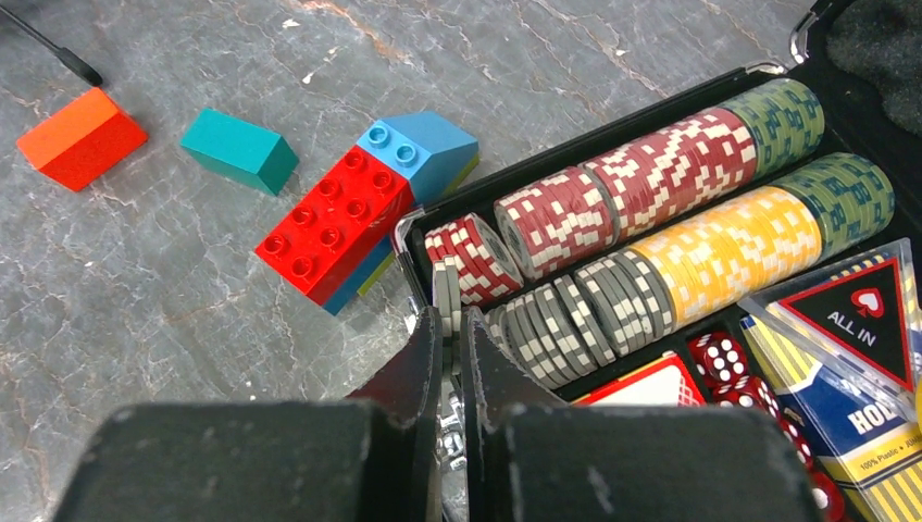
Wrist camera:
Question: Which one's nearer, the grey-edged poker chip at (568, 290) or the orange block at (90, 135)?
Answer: grey-edged poker chip

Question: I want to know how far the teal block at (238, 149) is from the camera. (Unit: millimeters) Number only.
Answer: 238

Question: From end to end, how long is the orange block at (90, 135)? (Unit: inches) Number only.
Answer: 2.0

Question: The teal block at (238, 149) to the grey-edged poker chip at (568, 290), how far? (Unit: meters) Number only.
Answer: 0.178

